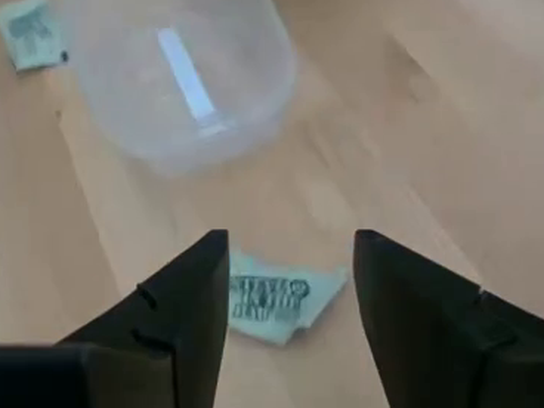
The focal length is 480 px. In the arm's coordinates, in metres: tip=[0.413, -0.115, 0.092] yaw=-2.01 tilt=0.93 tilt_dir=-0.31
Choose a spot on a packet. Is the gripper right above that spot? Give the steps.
Packet: at (277, 297)
Going straight down, the gripper lands at: (307, 337)
Error right in the image ≈ -0.011 m
Error up in the image ≈ 0.015 m
Image right, in the arm's axes = (cos(yaw), sin(yaw)) = (cos(-2.01), sin(-2.01)) = (-0.425, -0.905)
Image up, in the arm's axes = (-sin(yaw), cos(yaw)) = (0.905, -0.425)
Move = error right × image right + error up × image up = -0.011 × (-0.425, -0.905) + 0.015 × (0.905, -0.425) = (0.018, 0.004) m
Goal = tip + move = (0.413, -0.115) + (0.018, 0.004) = (0.431, -0.111) m
Length of the move = √(0.018² + 0.004²) = 0.018 m
Lined up (within 0.02 m)? 0.018 < 0.02, so yes
